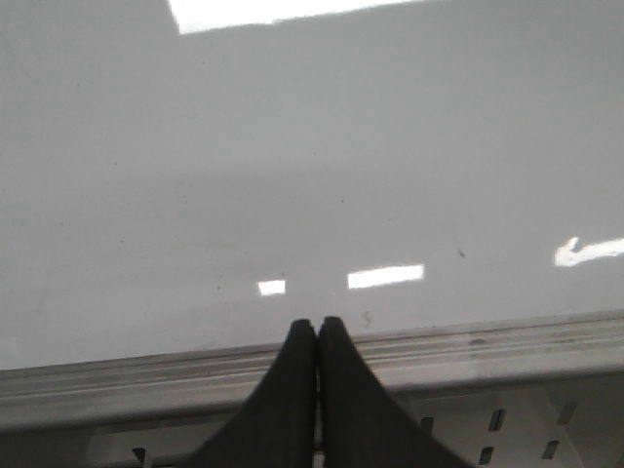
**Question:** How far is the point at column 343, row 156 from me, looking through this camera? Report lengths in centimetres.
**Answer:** 16.6

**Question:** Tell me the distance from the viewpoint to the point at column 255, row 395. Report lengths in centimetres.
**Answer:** 8.1

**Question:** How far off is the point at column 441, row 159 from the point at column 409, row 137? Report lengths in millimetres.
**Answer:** 13

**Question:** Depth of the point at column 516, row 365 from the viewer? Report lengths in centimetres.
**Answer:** 15.8

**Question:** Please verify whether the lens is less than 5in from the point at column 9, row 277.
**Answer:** nope

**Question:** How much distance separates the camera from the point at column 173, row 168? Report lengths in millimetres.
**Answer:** 165

